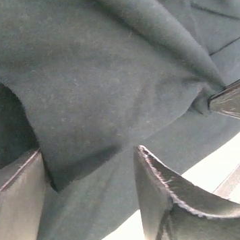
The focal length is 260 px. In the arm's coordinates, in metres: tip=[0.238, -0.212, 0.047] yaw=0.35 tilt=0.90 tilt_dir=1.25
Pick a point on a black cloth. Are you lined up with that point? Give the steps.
Black cloth: pixel (54, 44)
Spot straight below the gripper: (73, 141)
Error right in the image ≈ -0.006 m
Error up in the image ≈ 0.059 m
Image right, in the arm's axes = (cos(yaw), sin(yaw)) = (cos(0.35), sin(0.35)) = (0.939, 0.343)
Image up, in the arm's axes = (-sin(yaw), cos(yaw)) = (-0.343, 0.939)
Move = error right × image right + error up × image up = -0.006 × (0.939, 0.343) + 0.059 × (-0.343, 0.939) = (-0.026, 0.053) m
New position = tip + move = (0.238, -0.212) + (-0.026, 0.053) = (0.212, -0.159) m
Distance to move = √((-0.026)² + 0.053²) = 0.059 m
Lined up (within 0.02 m)? 0.059 ≥ 0.02, so no
